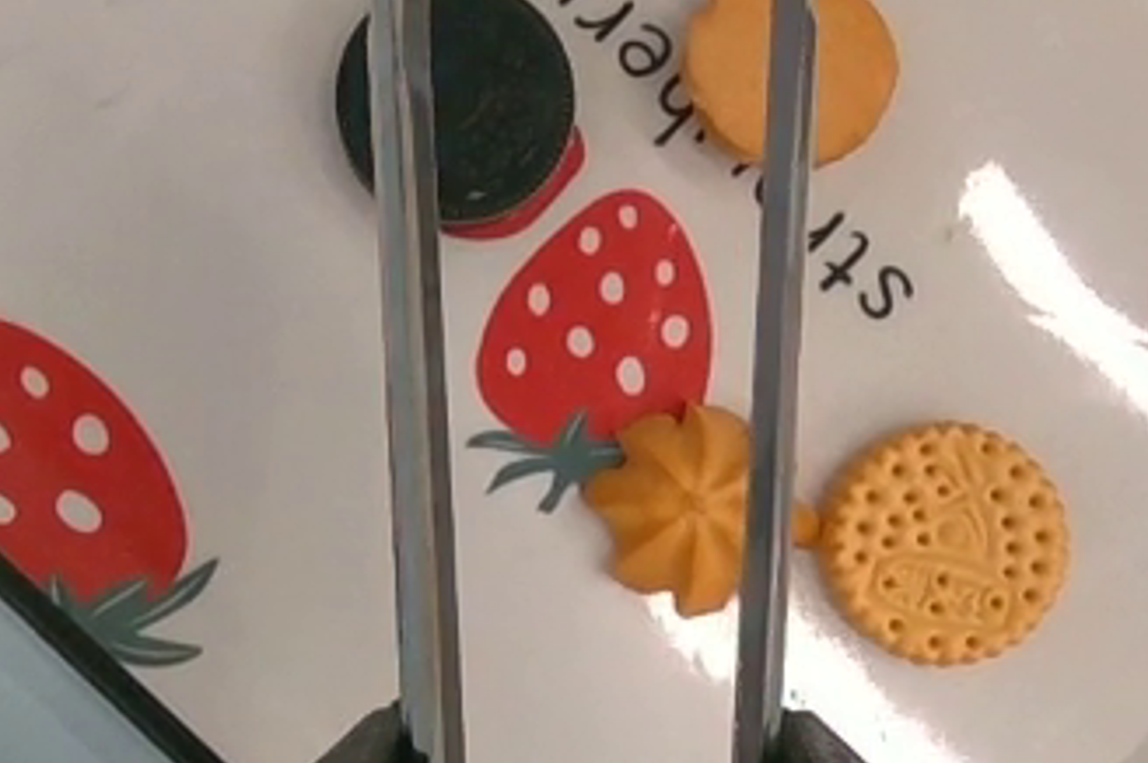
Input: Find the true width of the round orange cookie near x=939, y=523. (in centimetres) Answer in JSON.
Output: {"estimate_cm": 4.9}
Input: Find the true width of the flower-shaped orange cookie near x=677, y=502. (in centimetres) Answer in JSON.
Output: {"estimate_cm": 3.1}
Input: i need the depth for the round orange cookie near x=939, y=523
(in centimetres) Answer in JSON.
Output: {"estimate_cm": 26.8}
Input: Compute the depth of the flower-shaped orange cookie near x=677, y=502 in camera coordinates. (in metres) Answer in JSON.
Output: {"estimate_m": 0.264}
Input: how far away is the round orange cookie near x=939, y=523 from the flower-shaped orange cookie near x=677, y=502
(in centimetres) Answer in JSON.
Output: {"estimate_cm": 5.2}
